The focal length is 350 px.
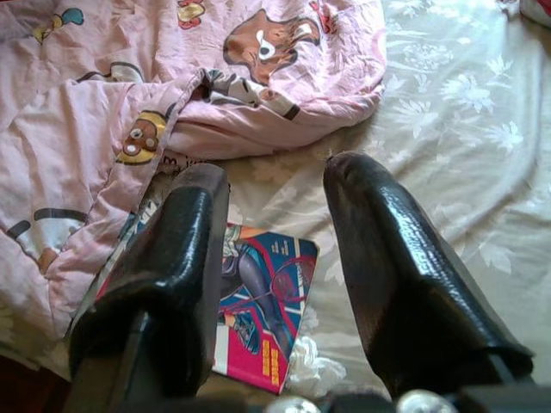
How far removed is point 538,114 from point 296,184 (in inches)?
15.05

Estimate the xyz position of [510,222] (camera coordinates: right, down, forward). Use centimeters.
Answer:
(27.7, 2.4, 39.5)

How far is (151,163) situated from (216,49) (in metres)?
0.297

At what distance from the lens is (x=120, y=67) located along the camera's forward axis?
548 millimetres

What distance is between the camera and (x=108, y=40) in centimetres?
60.7

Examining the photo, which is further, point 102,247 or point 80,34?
point 80,34

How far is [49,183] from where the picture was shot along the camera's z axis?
0.363 meters

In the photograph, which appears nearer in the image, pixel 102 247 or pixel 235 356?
pixel 235 356

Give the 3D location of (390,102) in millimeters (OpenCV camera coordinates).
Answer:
(180, -151, 524)

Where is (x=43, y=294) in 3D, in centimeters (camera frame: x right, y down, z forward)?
(-22.0, 9.0, 33.1)

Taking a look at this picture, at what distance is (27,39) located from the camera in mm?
611

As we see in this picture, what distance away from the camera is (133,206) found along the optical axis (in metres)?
0.392

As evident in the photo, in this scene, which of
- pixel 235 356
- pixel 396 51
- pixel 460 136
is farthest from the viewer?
pixel 396 51

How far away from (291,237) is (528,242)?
26.6 cm

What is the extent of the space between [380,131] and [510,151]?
6.74 inches

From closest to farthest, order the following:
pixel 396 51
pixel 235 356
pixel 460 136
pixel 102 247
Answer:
pixel 235 356 < pixel 102 247 < pixel 460 136 < pixel 396 51

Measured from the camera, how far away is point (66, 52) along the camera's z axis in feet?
1.915

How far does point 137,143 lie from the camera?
15.72 inches

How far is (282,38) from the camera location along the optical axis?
59.6cm

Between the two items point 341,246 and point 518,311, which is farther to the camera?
point 518,311

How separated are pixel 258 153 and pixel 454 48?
432 millimetres

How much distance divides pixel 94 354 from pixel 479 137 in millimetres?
537

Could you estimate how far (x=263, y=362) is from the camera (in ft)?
1.003
